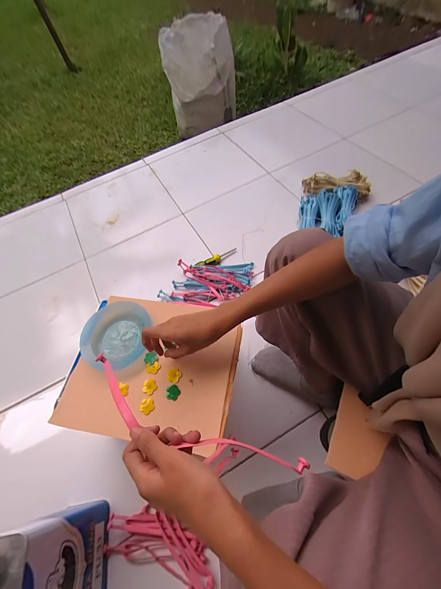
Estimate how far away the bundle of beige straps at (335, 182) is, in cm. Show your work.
Edges: (302, 180), (371, 184)
Physical size ≈ 25.2 cm
Size in the image = √((371 - 302)² + (184 - 180)²) = 69 px
Focal length ≈ 260 px
Depth = focal length · physical size / size in the image = 260 · 25.2 / 69 = 95.0 cm
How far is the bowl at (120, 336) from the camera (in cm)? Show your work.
Edges: (84, 325), (152, 325)
Physical size ≈ 12.4 cm
Size in the image = 152 - 84 = 68 px
Depth = focal length · physical size / size in the image = 260 · 12.4 / 68 = 47.4 cm
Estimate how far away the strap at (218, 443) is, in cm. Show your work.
Edges: (96, 357), (310, 468)
Physical size ≈ 25.6 cm
Size in the image = √((310 - 96)² + (468 - 357)²) = 241 px
Depth = focal length · physical size / size in the image = 260 · 25.6 / 241 = 27.6 cm
